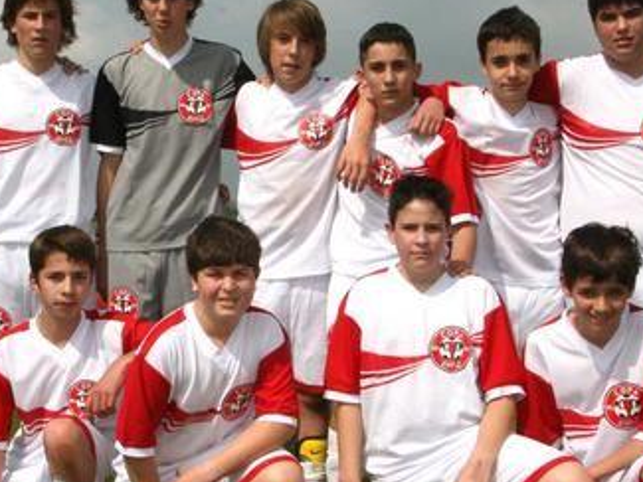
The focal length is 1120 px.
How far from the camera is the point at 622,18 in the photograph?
4.95 m

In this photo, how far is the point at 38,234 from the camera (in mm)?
4773

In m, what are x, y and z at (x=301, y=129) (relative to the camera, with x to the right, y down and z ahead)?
(-0.09, -0.50, 5.00)

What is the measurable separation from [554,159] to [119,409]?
2.23 metres

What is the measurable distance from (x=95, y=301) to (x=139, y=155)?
2.27 ft

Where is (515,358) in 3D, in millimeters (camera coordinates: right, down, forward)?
(722, 442, 4265)

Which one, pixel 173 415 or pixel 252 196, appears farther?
pixel 252 196

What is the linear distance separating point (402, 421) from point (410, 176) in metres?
0.96

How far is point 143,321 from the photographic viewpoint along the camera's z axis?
193 inches

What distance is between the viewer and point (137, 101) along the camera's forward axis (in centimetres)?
507

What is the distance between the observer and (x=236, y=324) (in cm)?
429

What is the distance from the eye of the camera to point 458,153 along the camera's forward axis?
485 cm

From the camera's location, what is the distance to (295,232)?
16.5ft

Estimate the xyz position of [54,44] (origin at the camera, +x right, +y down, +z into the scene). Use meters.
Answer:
(-1.23, -0.91, 5.10)

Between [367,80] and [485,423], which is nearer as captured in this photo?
[485,423]

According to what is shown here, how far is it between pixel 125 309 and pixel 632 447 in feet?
7.23

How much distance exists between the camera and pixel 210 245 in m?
4.16

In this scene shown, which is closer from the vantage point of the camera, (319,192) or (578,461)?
(578,461)

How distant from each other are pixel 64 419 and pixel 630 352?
2.21 metres

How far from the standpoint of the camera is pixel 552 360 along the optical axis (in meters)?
4.43

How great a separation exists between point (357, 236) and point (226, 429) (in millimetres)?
1109
